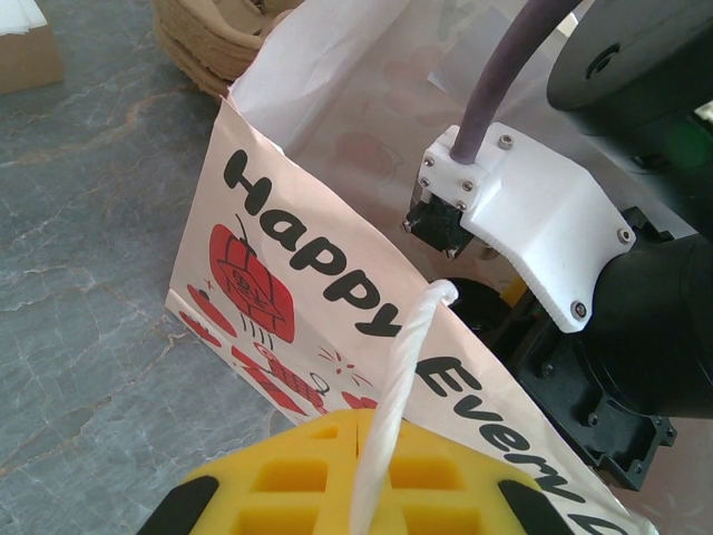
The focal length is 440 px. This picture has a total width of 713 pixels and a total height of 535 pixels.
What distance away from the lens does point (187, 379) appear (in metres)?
0.318

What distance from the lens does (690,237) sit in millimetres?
130

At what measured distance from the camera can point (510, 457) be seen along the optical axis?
0.146m

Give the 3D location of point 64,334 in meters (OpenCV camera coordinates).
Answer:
(-0.193, 0.045, 0.292)

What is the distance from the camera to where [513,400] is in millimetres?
130

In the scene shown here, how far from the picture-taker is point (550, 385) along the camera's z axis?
5.54 inches

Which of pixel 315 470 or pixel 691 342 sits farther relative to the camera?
pixel 691 342

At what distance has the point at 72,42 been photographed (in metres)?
0.344

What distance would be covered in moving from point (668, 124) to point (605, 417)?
0.117 metres

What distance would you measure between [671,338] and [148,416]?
0.303 meters

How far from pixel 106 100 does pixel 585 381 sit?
1.237 ft

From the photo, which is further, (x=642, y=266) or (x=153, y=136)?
(x=153, y=136)

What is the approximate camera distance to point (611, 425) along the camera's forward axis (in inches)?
5.83

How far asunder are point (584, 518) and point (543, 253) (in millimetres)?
91

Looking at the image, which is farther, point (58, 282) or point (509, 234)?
point (58, 282)

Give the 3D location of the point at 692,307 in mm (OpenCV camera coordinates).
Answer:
(93, 10, 118)

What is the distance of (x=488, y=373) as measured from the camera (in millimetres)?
128

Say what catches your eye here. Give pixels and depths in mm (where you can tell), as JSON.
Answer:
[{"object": "grey marbled table", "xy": [89, 278], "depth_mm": 307}, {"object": "red-and-white printed paper bag", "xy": [279, 268]}]
